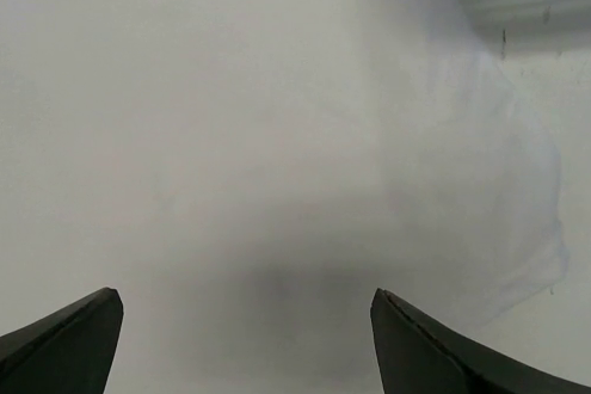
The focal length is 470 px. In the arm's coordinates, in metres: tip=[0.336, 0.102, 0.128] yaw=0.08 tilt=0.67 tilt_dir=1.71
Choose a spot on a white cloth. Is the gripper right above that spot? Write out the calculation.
White cloth: at (239, 141)
Going straight down, the gripper lands at: (265, 232)
Offset right in the image ≈ -0.015 m
Offset up in the image ≈ 0.050 m
Image right, in the arm's axes = (cos(yaw), sin(yaw)) = (cos(0.08), sin(0.08)) = (0.997, 0.080)
Image up, in the arm's axes = (-sin(yaw), cos(yaw)) = (-0.080, 0.997)
Move = offset right * image right + offset up * image up = -0.015 * (0.997, 0.080) + 0.050 * (-0.080, 0.997) = (-0.019, 0.049) m
New position = tip + move = (0.336, 0.102) + (-0.019, 0.049) = (0.317, 0.151) m
Length of the move = sqrt((-0.019)^2 + 0.049^2) = 0.053 m
Lined up (within 0.02 m)? 0.053 >= 0.02, so no
